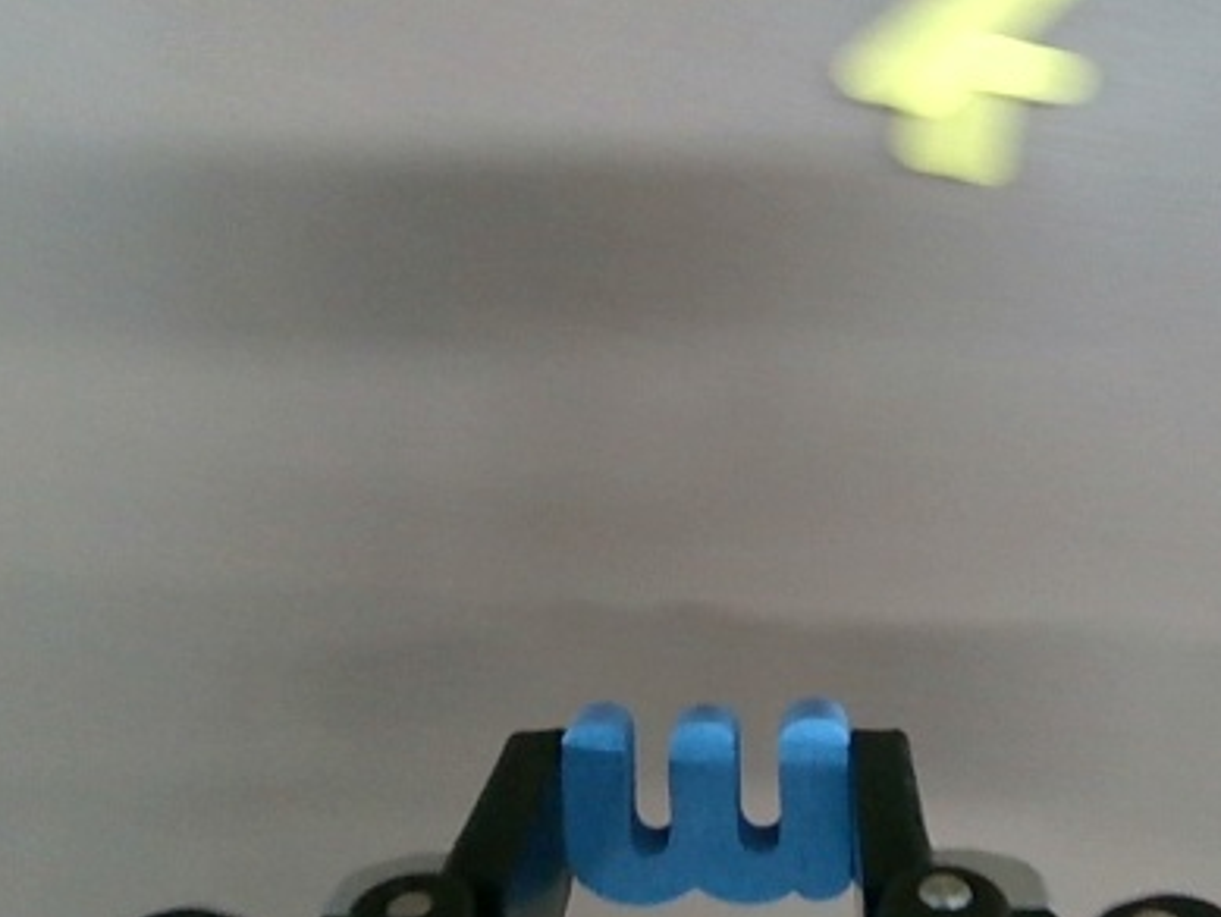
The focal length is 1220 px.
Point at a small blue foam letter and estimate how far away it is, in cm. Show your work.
Location: (707, 802)
Edges: (707, 709), (710, 898)
Size in the image = √((710 − 707)² + (898 − 709)²) = 189 px
Real size ≈ 2.2 cm
Distance = focal length × real size ÷ size in the image = 1220 × 2.2 ÷ 189 = 14.2 cm
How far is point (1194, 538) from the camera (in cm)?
19.7
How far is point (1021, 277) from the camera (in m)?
0.191
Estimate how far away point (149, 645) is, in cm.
20.6
